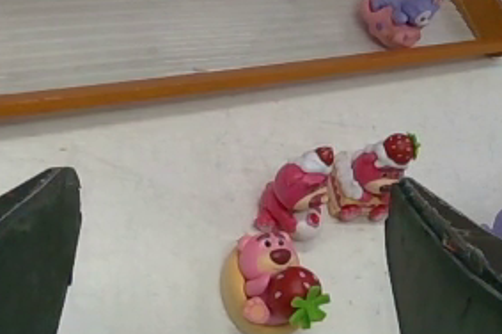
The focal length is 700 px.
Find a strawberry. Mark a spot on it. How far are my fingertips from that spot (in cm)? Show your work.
Where the fingertips would meet: at (229, 189), depth ≈ 14.9 cm
Strawberry: at (295, 297), depth ≈ 38.1 cm
Forward = object depth − fingertip depth = 38.1 − 14.9 = 23.2 cm
Right of the fingertips ≈ 2.8 cm
Down from the fingertips ≈ 8.6 cm
Distance = √(forward² + right² + down²) = √(23.2² + 2.8² + 8.6²) = 24.9 cm
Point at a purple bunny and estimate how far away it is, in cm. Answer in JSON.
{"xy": [417, 7], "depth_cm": 57.5}
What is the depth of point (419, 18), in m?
0.580
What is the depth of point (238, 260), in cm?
41.7
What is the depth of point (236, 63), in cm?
53.1
